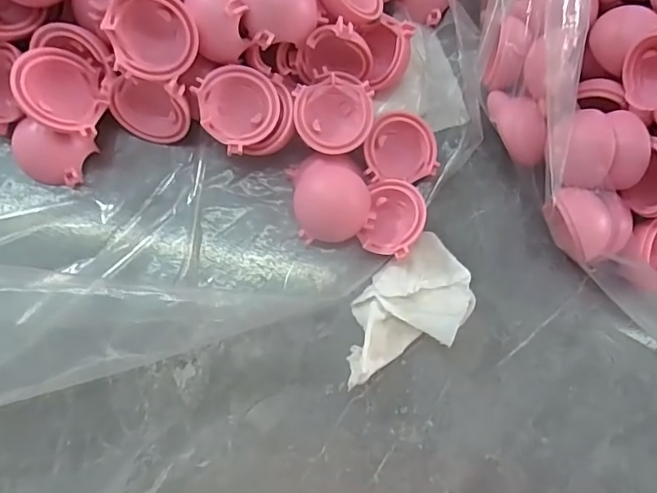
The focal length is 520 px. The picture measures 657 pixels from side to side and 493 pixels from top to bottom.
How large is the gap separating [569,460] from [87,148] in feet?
0.728

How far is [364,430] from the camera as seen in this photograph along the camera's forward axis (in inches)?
7.65

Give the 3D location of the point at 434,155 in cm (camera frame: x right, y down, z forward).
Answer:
(4.3, -3.7, 20.6)

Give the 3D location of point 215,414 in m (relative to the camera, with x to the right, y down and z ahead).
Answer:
(-0.041, 0.061, 0.193)

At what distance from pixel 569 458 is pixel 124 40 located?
0.226 m

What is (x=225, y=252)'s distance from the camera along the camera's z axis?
0.205m

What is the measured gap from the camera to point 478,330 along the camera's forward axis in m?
0.204

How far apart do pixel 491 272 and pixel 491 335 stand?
0.026 meters

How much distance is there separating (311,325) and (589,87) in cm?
14.2

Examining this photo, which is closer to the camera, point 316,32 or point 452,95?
point 316,32

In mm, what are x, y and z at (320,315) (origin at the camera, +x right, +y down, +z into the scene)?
(-3, 27, 202)

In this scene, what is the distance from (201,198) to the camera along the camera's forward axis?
207 mm

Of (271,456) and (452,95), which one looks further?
(452,95)

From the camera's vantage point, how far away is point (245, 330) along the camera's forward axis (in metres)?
0.199

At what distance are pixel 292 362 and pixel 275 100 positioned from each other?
0.099m

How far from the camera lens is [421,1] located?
223 millimetres

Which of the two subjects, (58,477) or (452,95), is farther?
(452,95)

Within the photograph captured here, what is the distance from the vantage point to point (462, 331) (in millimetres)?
203

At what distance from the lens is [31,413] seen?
0.622 feet

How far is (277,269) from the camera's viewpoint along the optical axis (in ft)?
0.674

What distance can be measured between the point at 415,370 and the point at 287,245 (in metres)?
0.071
